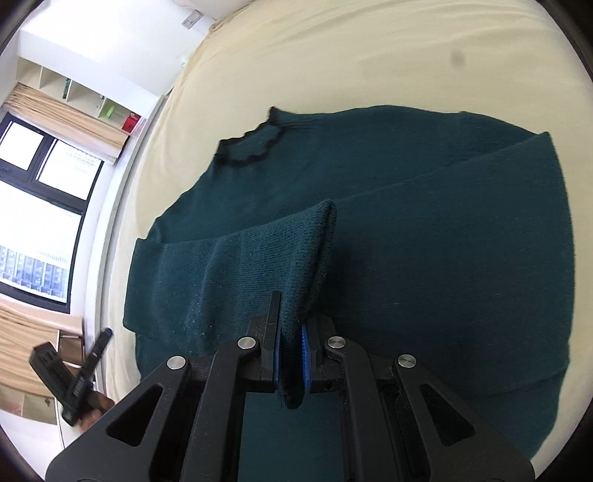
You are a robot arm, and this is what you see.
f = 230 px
Operator: Need the farther of pixel 377,126 and pixel 312,150 from the camera.
Robot: Pixel 312,150.
Operator: Estimate depth: pixel 454,94.
Robot: 10.1 cm.
Operator: Find the distance between pixel 464,141 and the camera.
Robot: 10.1 cm.
Operator: Depth of pixel 305,129 from the viewer?
Robot: 15.9 cm.
